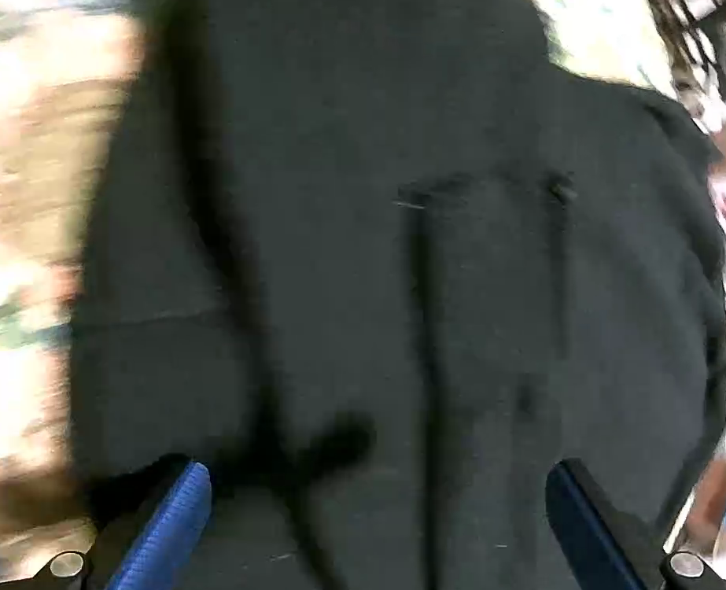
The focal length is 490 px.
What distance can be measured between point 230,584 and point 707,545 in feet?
10.157

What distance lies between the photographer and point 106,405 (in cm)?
10.1

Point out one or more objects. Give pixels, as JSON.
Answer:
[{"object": "black garment", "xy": [386, 267]}]

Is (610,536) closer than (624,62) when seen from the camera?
Yes

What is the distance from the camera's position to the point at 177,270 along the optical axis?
10.9 centimetres

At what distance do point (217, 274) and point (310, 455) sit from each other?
0.176 feet

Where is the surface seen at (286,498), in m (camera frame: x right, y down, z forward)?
(-0.021, 0.055, 0.123)

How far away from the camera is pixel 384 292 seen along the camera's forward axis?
0.136 metres

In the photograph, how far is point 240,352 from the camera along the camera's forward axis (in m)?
0.116

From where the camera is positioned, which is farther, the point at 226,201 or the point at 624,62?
the point at 624,62

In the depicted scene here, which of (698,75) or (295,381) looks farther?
(698,75)

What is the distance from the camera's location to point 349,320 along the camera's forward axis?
0.129 metres

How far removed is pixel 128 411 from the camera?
10.3cm

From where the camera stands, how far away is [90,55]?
0.322ft

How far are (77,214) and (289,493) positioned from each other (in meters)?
0.091

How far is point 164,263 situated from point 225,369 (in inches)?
1.17

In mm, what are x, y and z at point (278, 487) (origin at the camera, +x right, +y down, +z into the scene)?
(-23, 52, 122)

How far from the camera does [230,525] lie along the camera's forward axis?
4.51 inches
